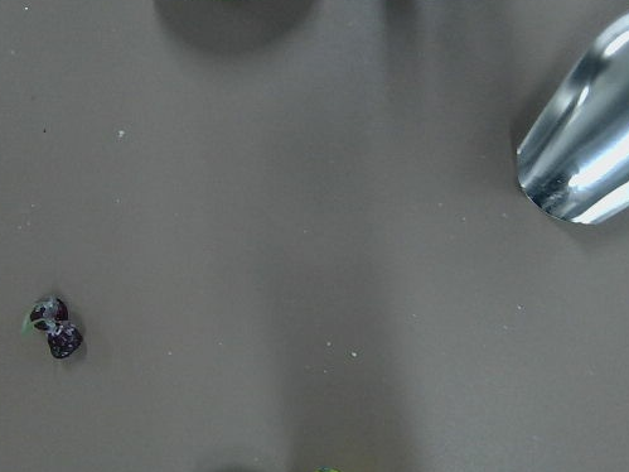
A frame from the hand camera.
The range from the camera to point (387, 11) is 42.2 cm.
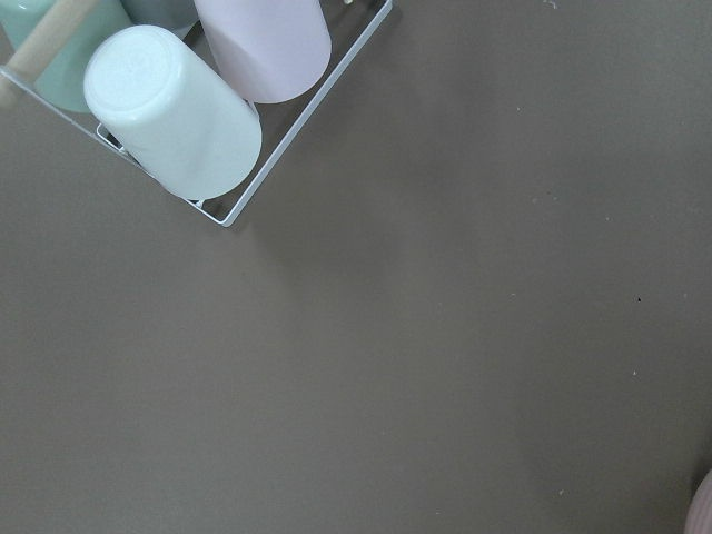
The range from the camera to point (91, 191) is 41.7 cm.
